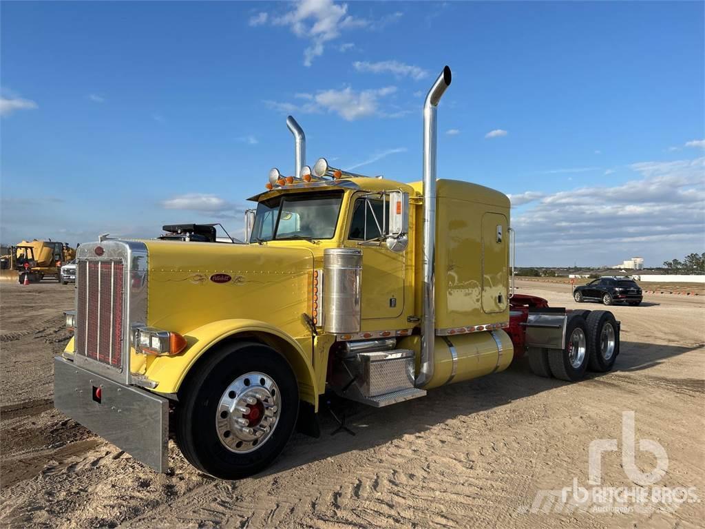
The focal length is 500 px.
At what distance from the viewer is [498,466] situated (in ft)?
14.6

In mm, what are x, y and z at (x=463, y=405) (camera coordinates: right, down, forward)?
(1432, 1813, 6418)

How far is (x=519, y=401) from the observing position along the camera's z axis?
22.0 ft

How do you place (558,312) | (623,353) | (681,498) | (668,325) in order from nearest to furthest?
(681,498) → (558,312) → (623,353) → (668,325)

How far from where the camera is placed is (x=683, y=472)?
440 centimetres

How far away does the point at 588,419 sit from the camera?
5918 mm

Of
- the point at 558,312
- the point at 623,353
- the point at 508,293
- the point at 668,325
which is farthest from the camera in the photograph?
the point at 668,325

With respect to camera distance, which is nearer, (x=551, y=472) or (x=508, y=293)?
(x=551, y=472)

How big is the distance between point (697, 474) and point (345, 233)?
151 inches

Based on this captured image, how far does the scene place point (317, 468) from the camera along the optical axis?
14.2 ft

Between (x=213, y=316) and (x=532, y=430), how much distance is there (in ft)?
11.9

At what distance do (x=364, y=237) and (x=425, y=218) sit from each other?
84cm

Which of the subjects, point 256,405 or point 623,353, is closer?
point 256,405

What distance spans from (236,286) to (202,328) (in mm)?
538

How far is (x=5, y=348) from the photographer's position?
9.41 metres

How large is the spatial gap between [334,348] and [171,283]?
1906 mm

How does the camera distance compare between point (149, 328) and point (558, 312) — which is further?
point (558, 312)

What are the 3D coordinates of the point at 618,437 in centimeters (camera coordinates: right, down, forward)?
(282, 183, 527)

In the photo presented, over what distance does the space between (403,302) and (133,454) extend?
3.12 meters

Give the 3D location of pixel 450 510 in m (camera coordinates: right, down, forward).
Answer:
(0.71, 1.79, 3.62)

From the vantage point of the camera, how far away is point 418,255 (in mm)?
5855

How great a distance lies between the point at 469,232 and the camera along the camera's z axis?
6.43 meters

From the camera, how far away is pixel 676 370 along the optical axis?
28.6ft
